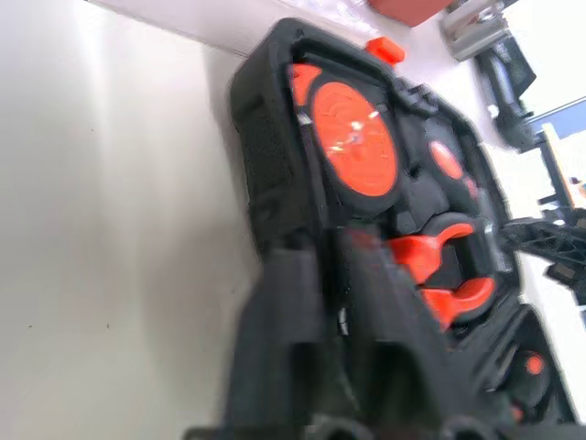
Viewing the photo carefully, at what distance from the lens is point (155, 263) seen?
0.096 m

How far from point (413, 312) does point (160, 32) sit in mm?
118

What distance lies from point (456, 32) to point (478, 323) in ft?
1.418

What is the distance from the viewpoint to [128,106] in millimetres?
104

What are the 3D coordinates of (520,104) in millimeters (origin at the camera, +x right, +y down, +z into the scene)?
(372, -194, 591)

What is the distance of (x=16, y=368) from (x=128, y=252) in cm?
3.2

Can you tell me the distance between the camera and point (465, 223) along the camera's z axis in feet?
0.635

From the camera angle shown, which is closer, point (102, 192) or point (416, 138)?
point (102, 192)

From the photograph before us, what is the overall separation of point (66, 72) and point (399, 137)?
0.135 m

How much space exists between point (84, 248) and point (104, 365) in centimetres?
2.7

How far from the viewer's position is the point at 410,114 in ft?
0.629

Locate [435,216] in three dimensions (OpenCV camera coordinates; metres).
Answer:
(0.069, -0.003, 0.178)

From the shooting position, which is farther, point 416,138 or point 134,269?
point 416,138

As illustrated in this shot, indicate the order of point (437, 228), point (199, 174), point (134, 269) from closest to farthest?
point (134, 269) < point (199, 174) < point (437, 228)

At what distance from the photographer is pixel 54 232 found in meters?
0.082

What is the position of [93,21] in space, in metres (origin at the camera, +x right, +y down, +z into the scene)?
(-0.058, -0.058, 0.104)

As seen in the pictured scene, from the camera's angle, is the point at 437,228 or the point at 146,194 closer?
the point at 146,194

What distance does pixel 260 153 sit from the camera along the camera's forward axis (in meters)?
0.114

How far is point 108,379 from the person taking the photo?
3.22 inches

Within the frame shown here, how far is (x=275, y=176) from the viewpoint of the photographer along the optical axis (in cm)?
11.0

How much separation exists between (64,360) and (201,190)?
0.058m

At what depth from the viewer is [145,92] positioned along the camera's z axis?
0.110 meters

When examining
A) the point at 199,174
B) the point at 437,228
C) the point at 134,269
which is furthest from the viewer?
the point at 437,228
